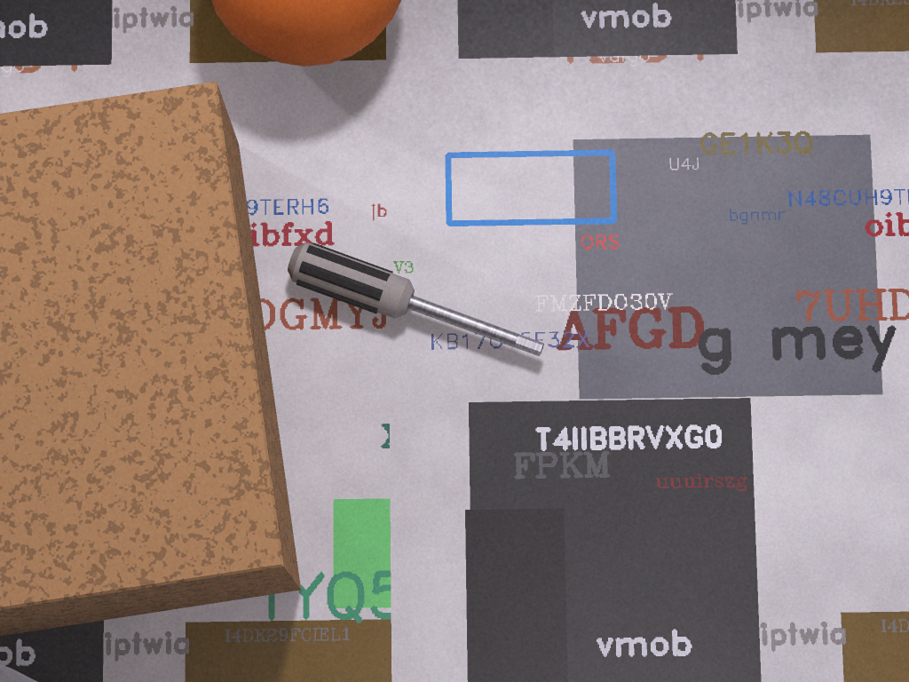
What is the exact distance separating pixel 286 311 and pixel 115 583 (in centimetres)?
14.5

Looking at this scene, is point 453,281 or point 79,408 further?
point 453,281

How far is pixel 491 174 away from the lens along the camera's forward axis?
3.071ft

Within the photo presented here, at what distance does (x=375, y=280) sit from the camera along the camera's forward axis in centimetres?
91.2

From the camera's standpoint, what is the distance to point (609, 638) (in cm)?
90.2

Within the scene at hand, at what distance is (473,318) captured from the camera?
0.915 meters

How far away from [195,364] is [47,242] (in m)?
0.067

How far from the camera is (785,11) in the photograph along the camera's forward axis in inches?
37.30

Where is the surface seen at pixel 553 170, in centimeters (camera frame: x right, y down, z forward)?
(3.7, -6.4, 93.6)

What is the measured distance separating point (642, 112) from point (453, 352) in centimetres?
11.7

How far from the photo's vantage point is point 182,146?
855 millimetres

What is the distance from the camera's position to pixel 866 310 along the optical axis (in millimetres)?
924

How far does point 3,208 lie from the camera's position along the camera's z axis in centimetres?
85.2

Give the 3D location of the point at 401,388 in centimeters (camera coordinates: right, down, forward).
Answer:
(-2.0, 1.8, 92.0)

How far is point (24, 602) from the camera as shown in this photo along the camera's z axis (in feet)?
2.707

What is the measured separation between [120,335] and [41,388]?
3.2 centimetres

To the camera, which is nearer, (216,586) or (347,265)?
(216,586)

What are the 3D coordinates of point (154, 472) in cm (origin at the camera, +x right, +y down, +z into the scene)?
(-10.1, 4.4, 83.3)

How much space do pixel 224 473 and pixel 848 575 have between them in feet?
0.774

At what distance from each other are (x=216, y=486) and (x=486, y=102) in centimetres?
20.0
